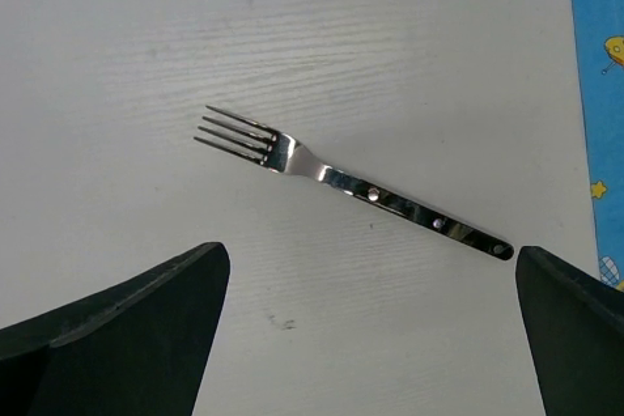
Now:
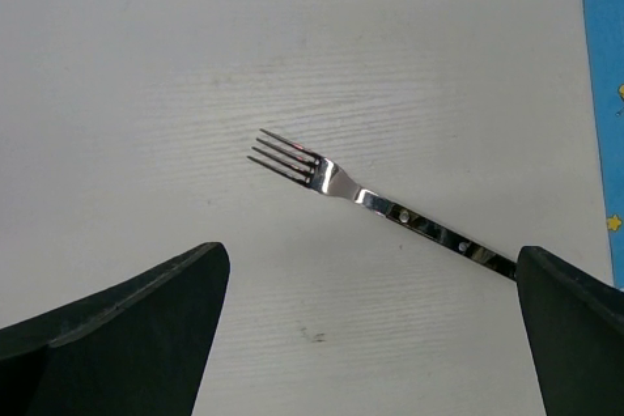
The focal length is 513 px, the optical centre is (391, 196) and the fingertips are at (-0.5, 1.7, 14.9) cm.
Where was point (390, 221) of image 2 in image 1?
[358, 199]
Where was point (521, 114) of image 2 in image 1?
[498, 75]
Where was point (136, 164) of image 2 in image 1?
[69, 150]
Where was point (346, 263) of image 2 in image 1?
[312, 246]
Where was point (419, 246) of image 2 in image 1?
[391, 224]
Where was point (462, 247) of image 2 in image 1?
[437, 224]
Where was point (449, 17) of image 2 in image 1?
out of view
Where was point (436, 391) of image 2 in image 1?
[414, 371]
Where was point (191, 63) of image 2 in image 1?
[121, 30]
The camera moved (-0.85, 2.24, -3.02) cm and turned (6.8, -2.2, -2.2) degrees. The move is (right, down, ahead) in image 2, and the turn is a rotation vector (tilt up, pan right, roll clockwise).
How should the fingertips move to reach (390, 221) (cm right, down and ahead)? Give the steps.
Match in image 1: (358, 199)
Lens distortion: small
With the camera's turn undone = (358, 199) rotated by (-6.8, 2.2, 2.2) degrees = (376, 259)
Shift in y = 259 - 221 = 38 px
Pixels from centre = 259 - 196 = 63 px
Depth = (focal length × move down - pixels from centre × move ahead) / shift = (513 × 2.24 - 63 × (-3.02)) / 38 = (1149.12 - (-190.26)) / 38 = 1339.38 / 38 = 35.2 cm
Right of the camera = (x - centre x) × depth / focal length = (390 - 391) × 35.2 / 513 = -0.1 cm
Down from the camera = (y - centre y) × depth / focal length = (221 - 196) × 35.2 / 513 = 1.7 cm
From the fingertips = (right, down, depth) - fingertips = (-0.1, 1.7, 35.2) - (-0.5, 1.7, 14.9) = (0.4, 0.0, 20.3) cm
Between the fingers? no
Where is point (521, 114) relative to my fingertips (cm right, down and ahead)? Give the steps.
Match in image 1: (498, 75)
Lens distortion: small
With the camera's turn undone = (498, 75) rotated by (-6.8, 2.2, 2.2) degrees = (520, 142)
Shift in y = 142 - 114 = 28 px
Pixels from centre = 142 - 196 = -54 px
Depth = (focal length × move down - pixels from centre × move ahead) / shift = (513 × 2.24 - (-54) × (-3.02)) / 28 = (1149.12 - 163.08) / 28 = 986.04 / 28 = 35.2 cm
Right of the camera = (x - centre x) × depth / focal length = (521 - 391) × 35.2 / 513 = 8.9 cm
Down from the camera = (y - centre y) × depth / focal length = (114 - 196) × 35.2 / 513 = -5.6 cm
From the fingertips = (right, down, depth) - fingertips = (8.9, -5.6, 35.2) - (-0.5, 1.7, 14.9) = (9.4, -7.3, 20.3) cm
Between the fingers? no
